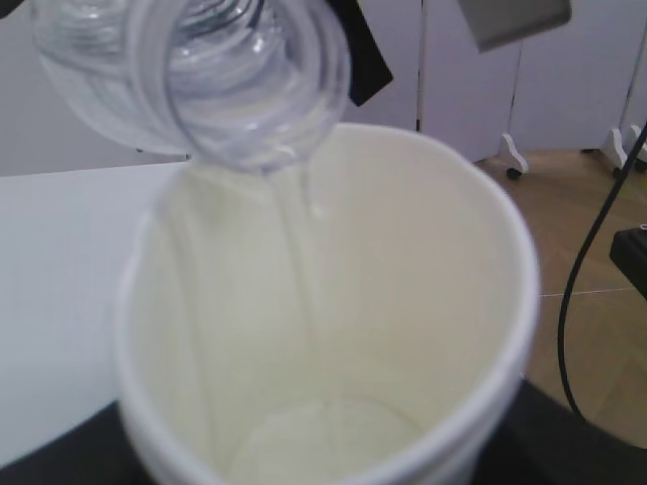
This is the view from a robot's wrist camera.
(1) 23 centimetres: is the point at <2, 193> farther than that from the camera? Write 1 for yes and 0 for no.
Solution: 1
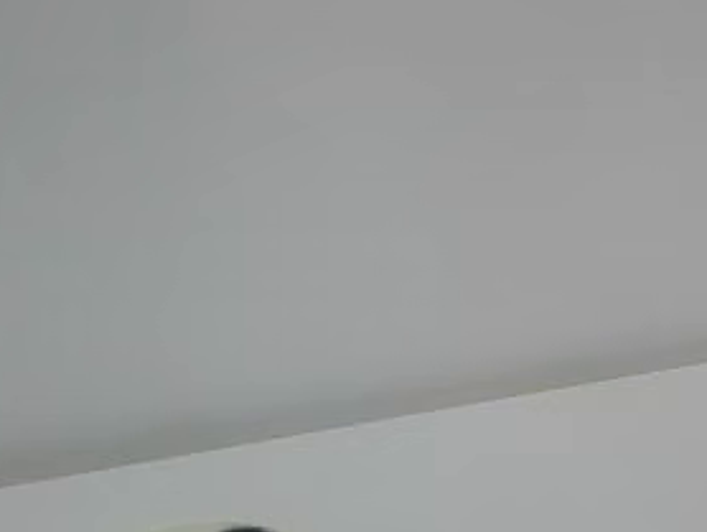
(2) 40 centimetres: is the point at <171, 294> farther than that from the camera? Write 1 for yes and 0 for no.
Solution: 1
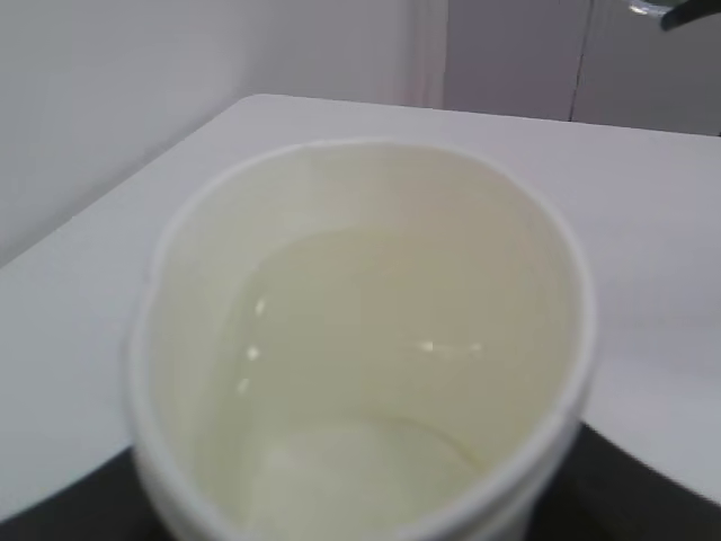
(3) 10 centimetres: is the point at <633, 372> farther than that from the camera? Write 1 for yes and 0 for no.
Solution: 1
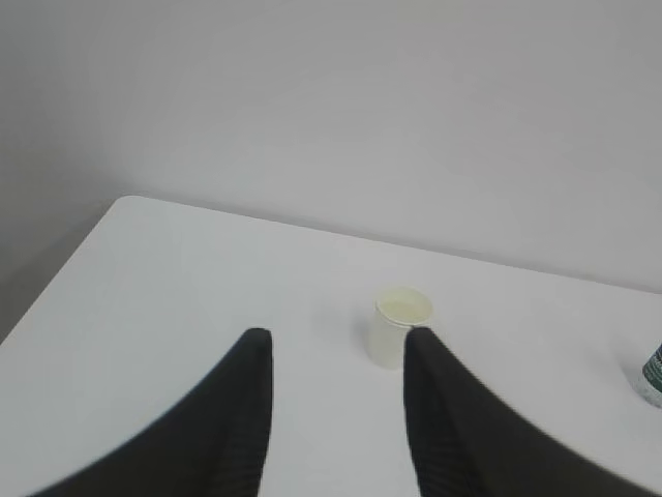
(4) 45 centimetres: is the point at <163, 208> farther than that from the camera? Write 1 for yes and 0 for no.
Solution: 1
